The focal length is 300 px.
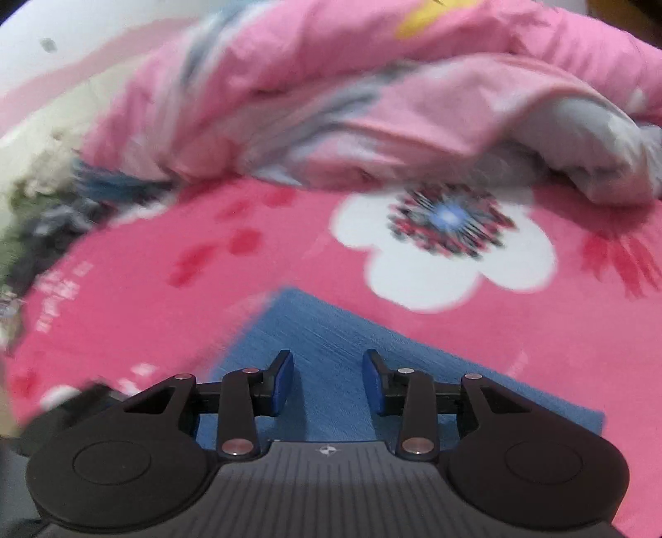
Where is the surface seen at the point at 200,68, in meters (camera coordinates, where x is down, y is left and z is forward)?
(-0.300, 0.180, 0.330)

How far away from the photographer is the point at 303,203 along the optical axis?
0.391 metres

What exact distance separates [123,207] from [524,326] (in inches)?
29.21

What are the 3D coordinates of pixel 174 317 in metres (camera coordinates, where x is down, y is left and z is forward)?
(0.037, 0.161, 0.292)

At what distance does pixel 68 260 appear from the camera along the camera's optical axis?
48.3 centimetres

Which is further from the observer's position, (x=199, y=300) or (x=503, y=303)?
(x=199, y=300)

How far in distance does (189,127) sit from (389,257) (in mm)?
365

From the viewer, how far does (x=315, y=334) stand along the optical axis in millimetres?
158

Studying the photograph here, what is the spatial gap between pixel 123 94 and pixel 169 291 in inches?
14.49

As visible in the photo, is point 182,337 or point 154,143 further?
point 154,143

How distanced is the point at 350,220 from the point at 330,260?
64 millimetres

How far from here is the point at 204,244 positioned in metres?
0.376

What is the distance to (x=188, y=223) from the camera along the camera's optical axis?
0.428 metres

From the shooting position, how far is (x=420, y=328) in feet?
0.734

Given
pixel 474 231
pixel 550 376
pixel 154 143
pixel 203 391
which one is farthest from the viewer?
pixel 154 143

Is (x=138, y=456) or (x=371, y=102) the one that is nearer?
(x=138, y=456)

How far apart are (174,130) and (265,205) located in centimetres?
20.3

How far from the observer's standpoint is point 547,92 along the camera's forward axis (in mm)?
190

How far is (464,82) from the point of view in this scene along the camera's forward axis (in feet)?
0.822

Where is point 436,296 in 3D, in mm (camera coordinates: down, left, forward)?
(12, -88, 243)

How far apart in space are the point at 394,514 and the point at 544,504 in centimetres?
2.8

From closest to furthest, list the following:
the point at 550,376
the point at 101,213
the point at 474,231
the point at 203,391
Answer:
the point at 203,391 → the point at 550,376 → the point at 474,231 → the point at 101,213

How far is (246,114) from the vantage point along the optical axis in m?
0.391
